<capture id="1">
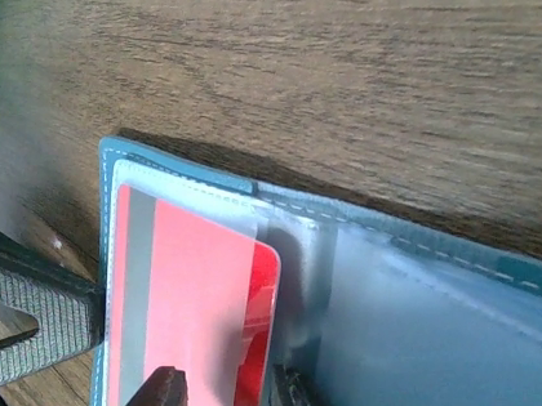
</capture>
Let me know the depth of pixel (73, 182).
Pixel (73, 182) sits about 15.0 centimeters away.
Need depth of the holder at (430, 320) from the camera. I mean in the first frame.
The holder at (430, 320) sits about 7.7 centimeters away.
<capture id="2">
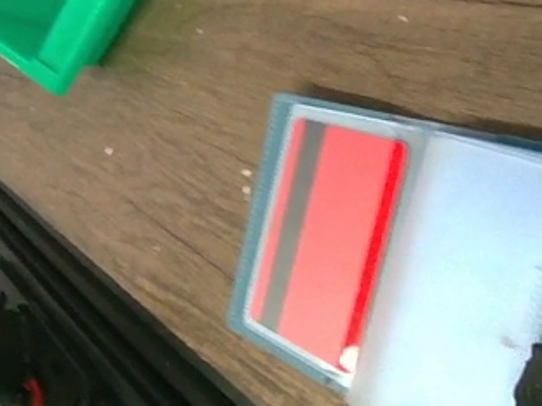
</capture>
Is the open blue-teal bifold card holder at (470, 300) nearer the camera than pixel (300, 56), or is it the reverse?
Going with the open blue-teal bifold card holder at (470, 300).
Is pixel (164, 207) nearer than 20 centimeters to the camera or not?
no
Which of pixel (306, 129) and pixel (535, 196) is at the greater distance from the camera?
pixel (306, 129)
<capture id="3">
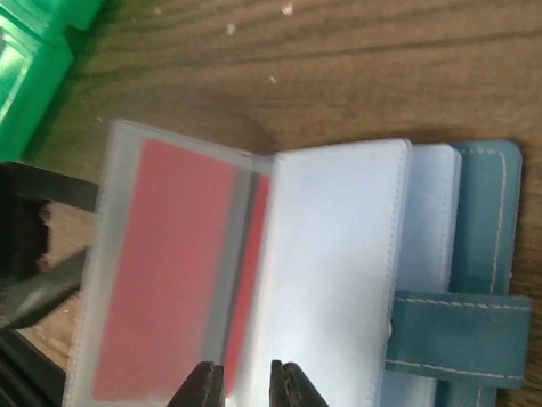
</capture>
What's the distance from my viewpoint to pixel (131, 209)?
The depth is 12.8 centimeters.
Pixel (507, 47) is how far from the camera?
It's 13.5 centimeters away.
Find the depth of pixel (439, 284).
11.7 centimeters.
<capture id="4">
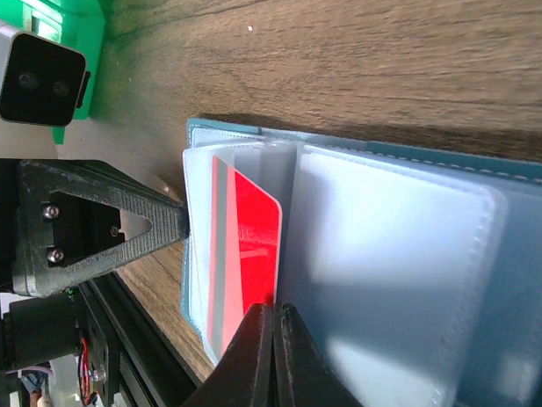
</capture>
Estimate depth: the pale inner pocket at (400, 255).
7.2 centimeters, roughly.
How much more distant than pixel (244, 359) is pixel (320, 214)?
About 2.3 centimeters further away.
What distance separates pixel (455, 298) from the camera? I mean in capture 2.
About 21.1 centimeters from the camera.
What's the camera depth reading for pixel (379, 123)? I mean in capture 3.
15.6 centimeters, roughly.
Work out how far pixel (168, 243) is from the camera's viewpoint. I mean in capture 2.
36.2 centimeters from the camera.
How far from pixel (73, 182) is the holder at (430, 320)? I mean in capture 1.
Somewhere around 11.4 centimeters.
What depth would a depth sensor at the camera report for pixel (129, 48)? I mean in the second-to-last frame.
Approximately 26.8 centimeters.
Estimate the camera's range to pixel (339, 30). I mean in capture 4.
9.9 centimeters.
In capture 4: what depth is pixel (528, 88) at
It's roughly 6.6 centimeters from the lens.
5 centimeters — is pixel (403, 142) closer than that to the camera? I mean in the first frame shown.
no
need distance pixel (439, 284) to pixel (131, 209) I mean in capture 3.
Looks like 8.7 centimeters.
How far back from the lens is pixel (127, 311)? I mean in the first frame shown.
12.5 centimeters or so.
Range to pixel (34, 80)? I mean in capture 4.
Roughly 16.4 centimeters from the viewpoint.
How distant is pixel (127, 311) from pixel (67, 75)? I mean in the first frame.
I get 7.4 centimeters.
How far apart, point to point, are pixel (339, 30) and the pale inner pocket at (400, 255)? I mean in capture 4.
roughly 6.7 centimeters
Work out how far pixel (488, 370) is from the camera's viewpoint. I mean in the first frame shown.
7.2 centimeters.
